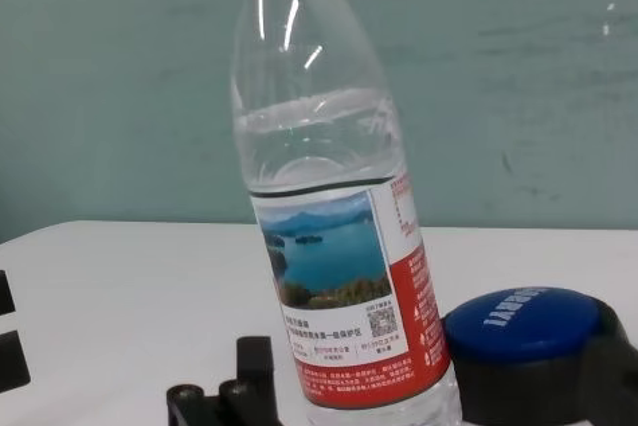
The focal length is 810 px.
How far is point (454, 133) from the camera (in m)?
0.600
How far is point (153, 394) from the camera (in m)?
0.478
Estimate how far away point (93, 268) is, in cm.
79.3
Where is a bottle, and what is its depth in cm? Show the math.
Pixel: (314, 113)
Opposite edges: (248, 189), (403, 154)
Size in pixels = sqrt((403 - 248)^2 + (189 - 154)^2) = 159 px
True size: about 6.0 cm
Distance = focal length * true size / size in pixels = 810 * 6.0 / 159 = 30.6 cm
